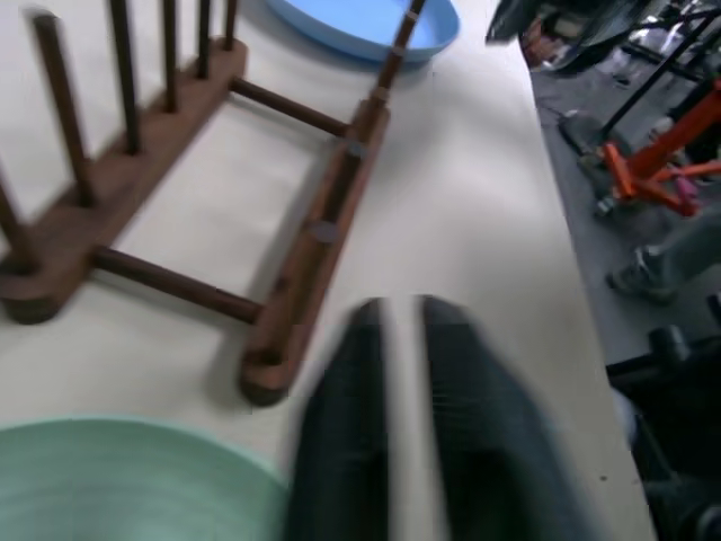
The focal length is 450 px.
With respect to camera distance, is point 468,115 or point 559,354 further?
point 468,115

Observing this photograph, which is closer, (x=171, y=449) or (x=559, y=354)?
(x=171, y=449)

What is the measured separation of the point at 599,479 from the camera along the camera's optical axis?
0.206m

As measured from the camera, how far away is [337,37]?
12.83 inches

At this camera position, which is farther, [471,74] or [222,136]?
[471,74]

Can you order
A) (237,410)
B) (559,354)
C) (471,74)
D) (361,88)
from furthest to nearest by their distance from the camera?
(471,74) > (361,88) > (559,354) > (237,410)

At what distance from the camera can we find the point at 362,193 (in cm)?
25.6

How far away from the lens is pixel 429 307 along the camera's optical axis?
0.291ft

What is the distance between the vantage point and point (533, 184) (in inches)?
13.17

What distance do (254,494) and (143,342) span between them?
0.072 metres

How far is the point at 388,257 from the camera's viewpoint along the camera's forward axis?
24.1cm

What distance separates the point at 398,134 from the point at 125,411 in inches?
9.52

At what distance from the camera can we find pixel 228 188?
0.234 metres

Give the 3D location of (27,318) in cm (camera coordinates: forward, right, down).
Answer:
(16.1, -12.2, 1.7)

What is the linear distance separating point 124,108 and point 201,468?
5.77 inches

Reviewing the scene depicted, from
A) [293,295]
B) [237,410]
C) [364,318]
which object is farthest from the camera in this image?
[237,410]

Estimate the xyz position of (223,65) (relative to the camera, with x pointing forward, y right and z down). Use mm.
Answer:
(264, -82, -124)

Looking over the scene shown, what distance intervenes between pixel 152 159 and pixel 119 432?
12.3 centimetres

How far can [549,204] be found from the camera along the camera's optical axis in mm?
325

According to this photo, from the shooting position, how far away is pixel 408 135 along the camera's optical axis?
0.317 meters

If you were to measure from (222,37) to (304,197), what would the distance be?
4.65 inches

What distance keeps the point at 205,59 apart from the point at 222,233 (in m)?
0.105

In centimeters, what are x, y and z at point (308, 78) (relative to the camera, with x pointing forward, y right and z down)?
(31.9, -3.8, -14.1)
